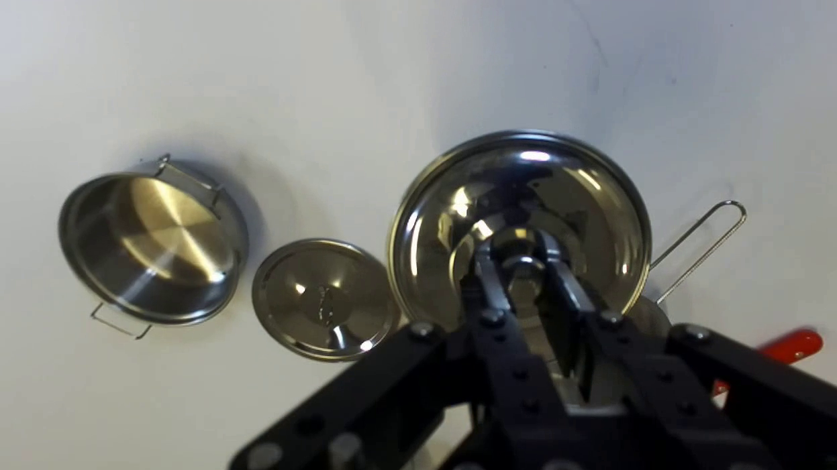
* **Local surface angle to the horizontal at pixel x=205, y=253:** 1°
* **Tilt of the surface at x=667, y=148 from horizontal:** 0°
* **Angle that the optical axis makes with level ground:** 63°
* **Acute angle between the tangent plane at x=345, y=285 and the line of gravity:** 90°
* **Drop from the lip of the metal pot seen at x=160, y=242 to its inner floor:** 3.5 cm
